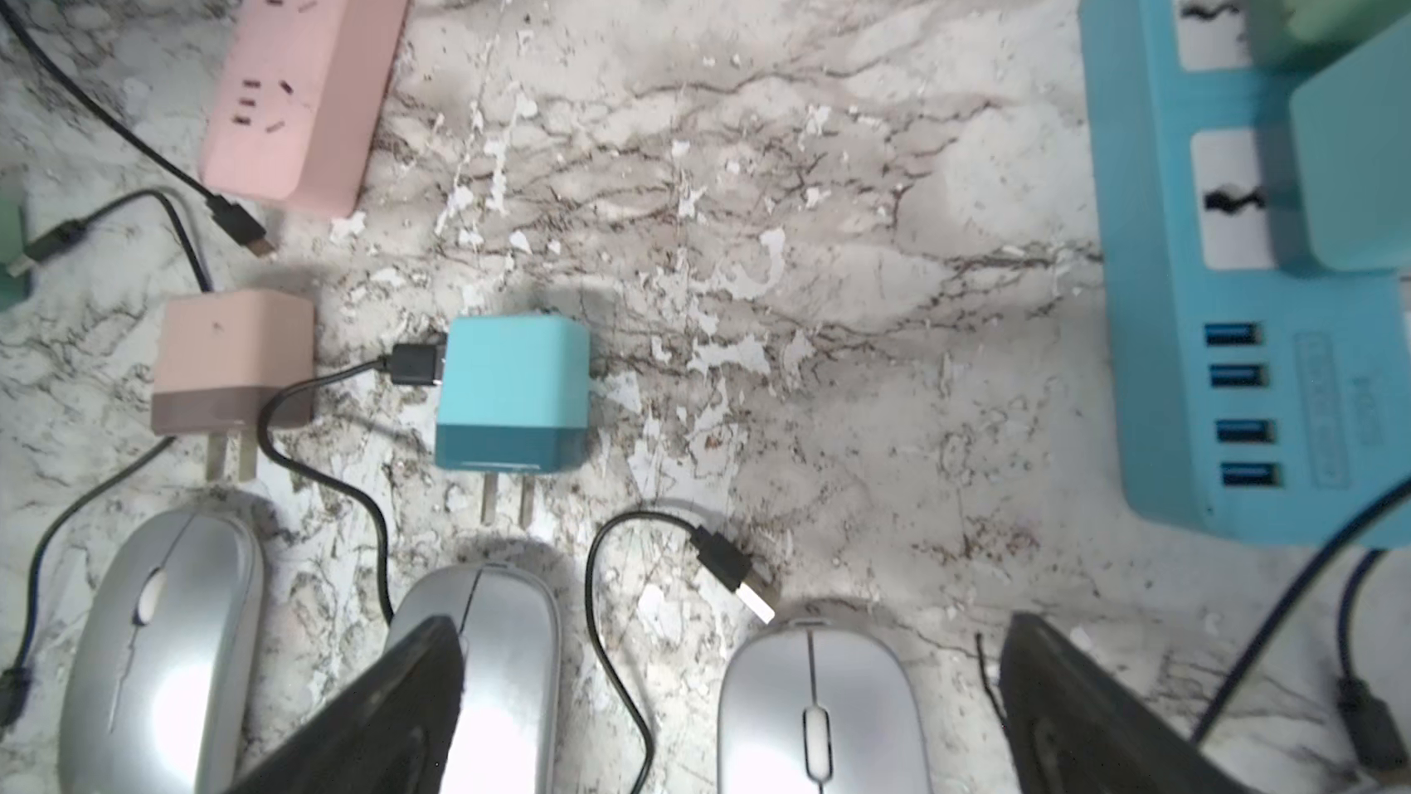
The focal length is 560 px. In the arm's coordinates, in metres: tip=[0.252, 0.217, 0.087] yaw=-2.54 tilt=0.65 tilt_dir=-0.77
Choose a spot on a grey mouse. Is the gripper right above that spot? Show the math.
Grey mouse: pixel (156, 689)
Spot straight below the gripper: (755, 561)
Gap right in the image ~ -0.188 m
Gap up in the image ~ -0.039 m
Image right, in the arm's axes = (cos(yaw), sin(yaw)) = (cos(-2.54), sin(-2.54)) = (-0.824, -0.566)
Image up, in the arm's axes = (-sin(yaw), cos(yaw)) = (0.566, -0.824)
Move = gap right * image right + gap up * image up = -0.188 * (-0.824, -0.566) + (-0.039) * (0.566, -0.824) = (0.133, 0.139) m
Target = tip + move = (0.252, 0.217) + (0.133, 0.139) = (0.385, 0.356) m
Length of the move = sqrt(0.133**2 + 0.139**2) = 0.192 m
Lined up (within 0.02 m)? 0.192 >= 0.02, so no
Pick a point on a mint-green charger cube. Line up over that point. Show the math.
Mint-green charger cube: pixel (515, 371)
Spot straight below the gripper: (755, 561)
Gap right in the image ~ -0.070 m
Gap up in the image ~ 0.053 m
Image right, in the arm's axes = (cos(yaw), sin(yaw)) = (cos(-2.54), sin(-2.54)) = (-0.824, -0.566)
Image up, in the arm's axes = (-sin(yaw), cos(yaw)) = (0.566, -0.824)
Move = gap right * image right + gap up * image up = -0.070 * (-0.824, -0.566) + 0.053 * (0.566, -0.824) = (0.088, -0.004) m
Target = tip + move = (0.252, 0.217) + (0.088, -0.004) = (0.340, 0.213) m
Length of the move = sqrt(0.088**2 + (-0.004)**2) = 0.088 m
Lined up to begin with (within 0.02 m)? 0.088 >= 0.02, so no
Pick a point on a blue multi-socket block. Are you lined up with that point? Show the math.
Blue multi-socket block: pixel (1267, 406)
Spot straight below the gripper: (755, 561)
Gap right in the image ~ 0.127 m
Gap up in the image ~ 0.042 m
Image right, in the arm's axes = (cos(yaw), sin(yaw)) = (cos(-2.54), sin(-2.54)) = (-0.824, -0.566)
Image up, in the arm's axes = (-sin(yaw), cos(yaw)) = (0.566, -0.824)
Move = gap right * image right + gap up * image up = 0.127 * (-0.824, -0.566) + 0.042 * (0.566, -0.824) = (-0.081, -0.106) m
Target = tip + move = (0.252, 0.217) + (-0.081, -0.106) = (0.171, 0.111) m
Length of the move = sqrt((-0.081)**2 + (-0.106)**2) = 0.133 m
Lined up (within 0.02 m)? 0.133 >= 0.02, so no
